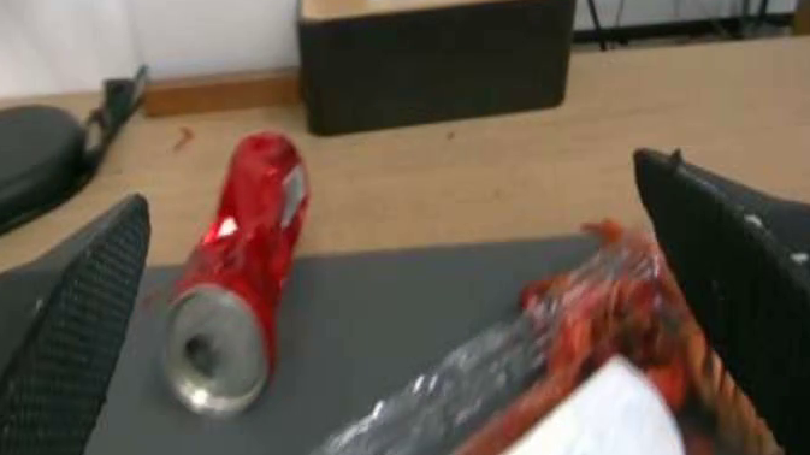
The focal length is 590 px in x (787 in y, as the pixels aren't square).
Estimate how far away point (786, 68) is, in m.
0.527
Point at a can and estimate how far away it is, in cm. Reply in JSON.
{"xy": [229, 290], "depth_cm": 27.2}
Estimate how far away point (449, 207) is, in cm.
40.8
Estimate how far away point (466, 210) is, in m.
0.404
